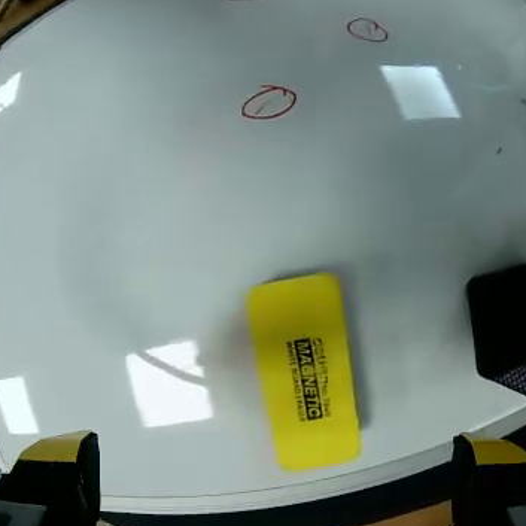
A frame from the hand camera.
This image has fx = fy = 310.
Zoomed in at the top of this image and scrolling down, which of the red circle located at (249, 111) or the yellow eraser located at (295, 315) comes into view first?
the red circle
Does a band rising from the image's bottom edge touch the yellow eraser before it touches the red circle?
yes
